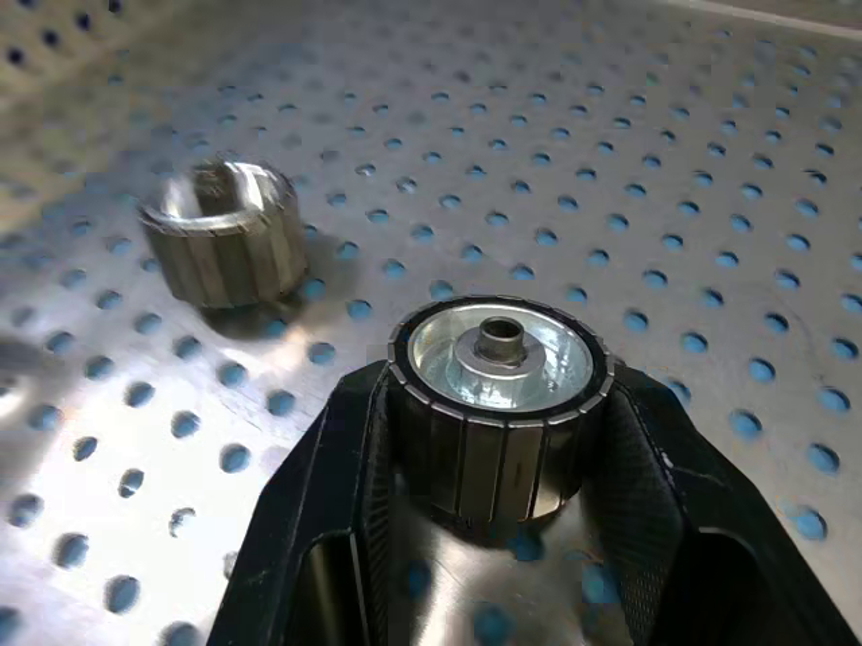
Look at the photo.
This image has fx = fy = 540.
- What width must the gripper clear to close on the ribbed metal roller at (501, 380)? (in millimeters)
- 32 millimeters
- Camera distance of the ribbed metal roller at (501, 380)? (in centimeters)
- 8.3 centimeters
